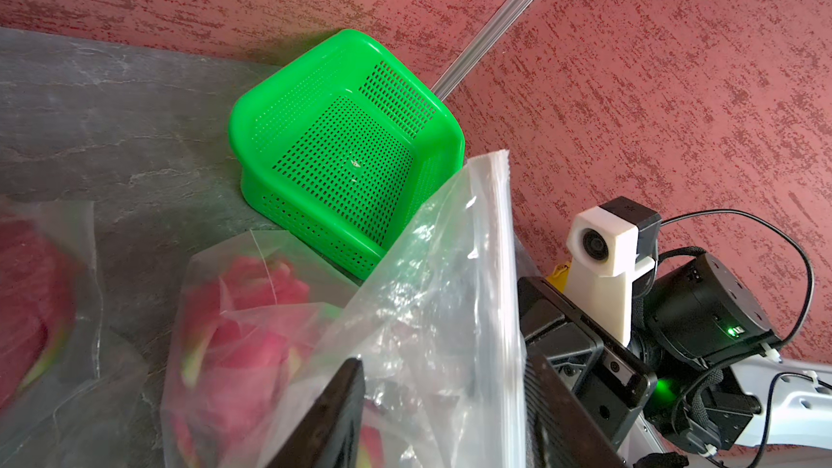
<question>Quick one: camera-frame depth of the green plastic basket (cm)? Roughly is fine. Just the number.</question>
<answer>50</answer>
